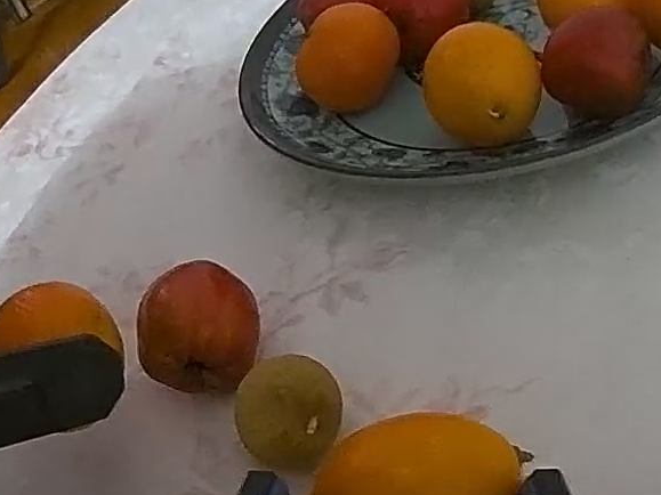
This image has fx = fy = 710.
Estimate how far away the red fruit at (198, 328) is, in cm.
17.5
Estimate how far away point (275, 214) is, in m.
0.212
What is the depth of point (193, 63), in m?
0.296
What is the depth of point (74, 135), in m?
0.294
